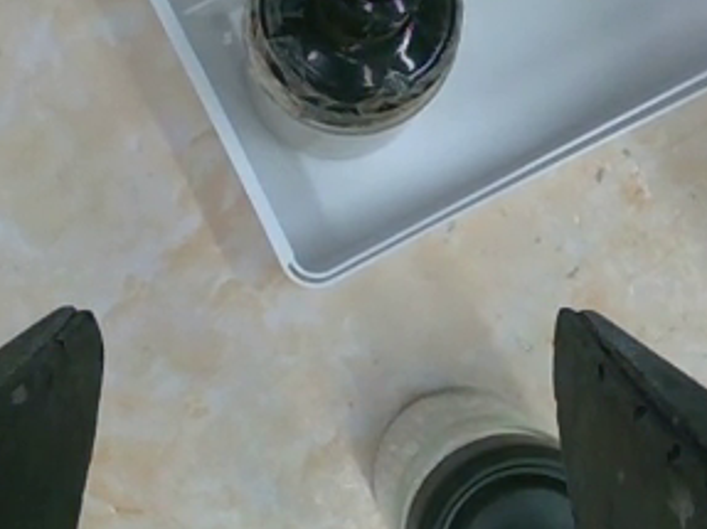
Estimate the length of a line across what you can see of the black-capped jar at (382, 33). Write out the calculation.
Actual span: about 5.8 cm
Edge pixels: (247, 33), (459, 33)
Span in the image = 459 - 247 = 212 px
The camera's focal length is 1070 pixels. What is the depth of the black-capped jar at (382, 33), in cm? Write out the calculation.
Depth = focal length * actual span / span in the image = 1070 * 5.8 / 212 = 29.3 cm
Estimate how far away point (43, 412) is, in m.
0.115
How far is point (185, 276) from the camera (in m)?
0.398
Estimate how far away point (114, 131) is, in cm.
39.9
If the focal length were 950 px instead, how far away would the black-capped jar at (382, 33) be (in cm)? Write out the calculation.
Depth = focal length * actual span / span in the image = 950 * 5.8 / 212 = 26.0 cm
